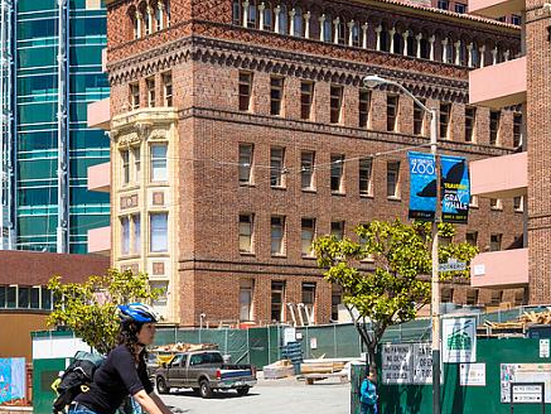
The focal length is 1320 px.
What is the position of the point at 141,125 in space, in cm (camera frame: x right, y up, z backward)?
(-677, 412, -6674)

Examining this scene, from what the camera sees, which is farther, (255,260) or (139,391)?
(255,260)

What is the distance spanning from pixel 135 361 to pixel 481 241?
6966cm

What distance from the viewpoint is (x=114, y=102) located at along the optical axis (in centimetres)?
6988

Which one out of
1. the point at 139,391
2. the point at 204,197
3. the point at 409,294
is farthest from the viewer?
the point at 204,197

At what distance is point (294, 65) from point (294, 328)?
566 inches

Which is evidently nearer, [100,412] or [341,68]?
[100,412]

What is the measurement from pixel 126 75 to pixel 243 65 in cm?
664

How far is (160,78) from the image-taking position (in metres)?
67.0

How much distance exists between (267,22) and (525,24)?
20.0m

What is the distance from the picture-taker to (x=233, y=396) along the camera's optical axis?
51.4 meters

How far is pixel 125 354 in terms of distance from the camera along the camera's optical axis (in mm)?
8980

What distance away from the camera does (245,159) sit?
67513 millimetres

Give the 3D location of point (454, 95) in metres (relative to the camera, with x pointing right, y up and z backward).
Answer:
(10.08, 6.29, -75.16)

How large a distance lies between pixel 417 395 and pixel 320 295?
114ft

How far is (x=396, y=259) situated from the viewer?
121 ft

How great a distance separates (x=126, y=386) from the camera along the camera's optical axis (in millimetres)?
8944

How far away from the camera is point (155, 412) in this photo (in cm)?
885

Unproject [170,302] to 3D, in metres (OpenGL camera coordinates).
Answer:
(-5.17, -4.70, -64.99)

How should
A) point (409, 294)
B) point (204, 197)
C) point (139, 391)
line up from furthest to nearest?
1. point (204, 197)
2. point (409, 294)
3. point (139, 391)

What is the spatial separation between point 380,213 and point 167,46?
15.8m

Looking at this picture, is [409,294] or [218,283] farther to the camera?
[218,283]

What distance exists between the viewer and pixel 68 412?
30.3 feet
